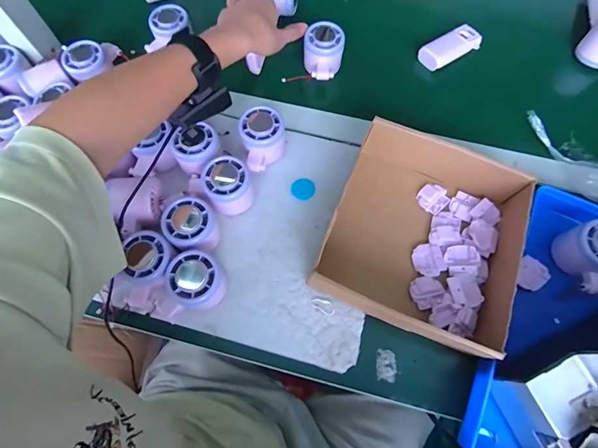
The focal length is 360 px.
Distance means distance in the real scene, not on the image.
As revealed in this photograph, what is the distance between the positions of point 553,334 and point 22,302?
0.479m

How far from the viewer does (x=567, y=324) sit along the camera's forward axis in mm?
393

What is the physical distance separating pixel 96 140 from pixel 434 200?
374 mm

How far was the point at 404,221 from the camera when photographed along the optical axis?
44.2 centimetres

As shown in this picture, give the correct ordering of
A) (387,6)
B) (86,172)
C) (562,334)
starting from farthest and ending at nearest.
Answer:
1. (387,6)
2. (562,334)
3. (86,172)

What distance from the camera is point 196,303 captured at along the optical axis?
363 millimetres

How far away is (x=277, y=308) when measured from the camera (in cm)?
41.3

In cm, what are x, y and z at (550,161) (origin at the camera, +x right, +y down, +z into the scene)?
(33.8, -8.5, 48.2)

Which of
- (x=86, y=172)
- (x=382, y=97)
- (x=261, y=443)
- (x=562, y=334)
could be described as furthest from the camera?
(x=382, y=97)

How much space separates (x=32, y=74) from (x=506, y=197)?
2.073 feet

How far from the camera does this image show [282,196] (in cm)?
45.5

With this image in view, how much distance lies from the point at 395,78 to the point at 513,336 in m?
0.628

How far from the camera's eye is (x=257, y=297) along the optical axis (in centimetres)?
42.0

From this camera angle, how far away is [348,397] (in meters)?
0.533

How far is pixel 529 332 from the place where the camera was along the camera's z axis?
0.402m

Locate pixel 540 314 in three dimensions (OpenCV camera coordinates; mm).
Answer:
(267, 100, 405)

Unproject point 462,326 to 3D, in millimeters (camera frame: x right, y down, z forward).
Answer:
(173, 109, 389)

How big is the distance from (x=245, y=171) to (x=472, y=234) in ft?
0.900

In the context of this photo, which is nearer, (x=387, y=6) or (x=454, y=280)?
(x=454, y=280)

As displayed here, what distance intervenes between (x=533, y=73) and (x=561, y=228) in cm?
44.7

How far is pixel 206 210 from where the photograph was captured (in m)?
0.393

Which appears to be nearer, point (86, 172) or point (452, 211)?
point (86, 172)

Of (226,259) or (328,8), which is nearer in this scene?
(226,259)
